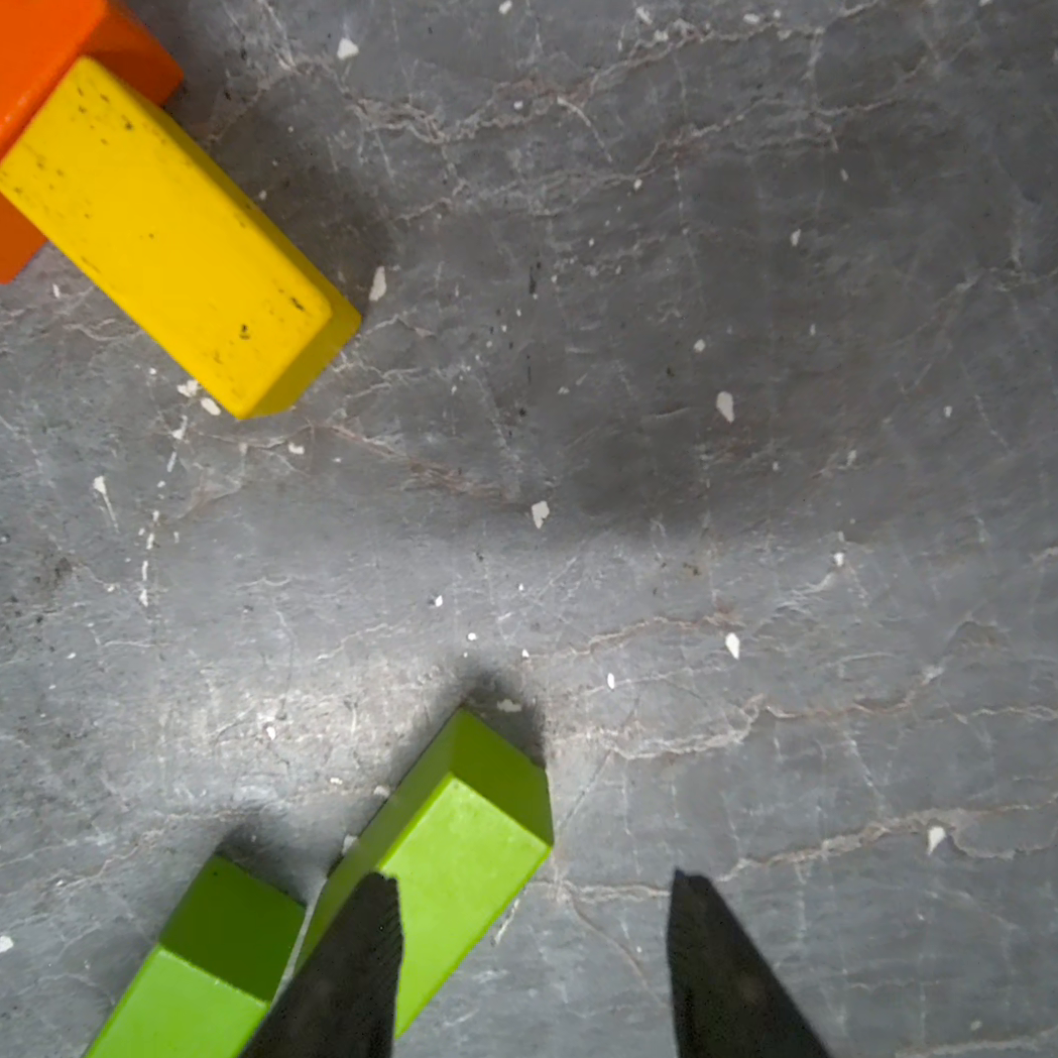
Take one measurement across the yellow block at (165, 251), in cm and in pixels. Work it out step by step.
Physical size ≈ 3.0 cm
Edges: (116, 303), (232, 183)
Size in pixels = √((232 - 116)² + (303 - 183)²) = 167 px
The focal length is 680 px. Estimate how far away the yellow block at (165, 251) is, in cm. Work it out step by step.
Depth = focal length × physical size / size in pixels = 680 × 3.0 / 167 = 12.2 cm
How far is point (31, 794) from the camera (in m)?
0.175
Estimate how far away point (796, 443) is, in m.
0.165
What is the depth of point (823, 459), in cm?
16.6
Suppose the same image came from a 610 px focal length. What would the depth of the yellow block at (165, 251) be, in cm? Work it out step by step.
Depth = focal length × physical size / size in pixels = 610 × 3.0 / 167 = 11.0 cm
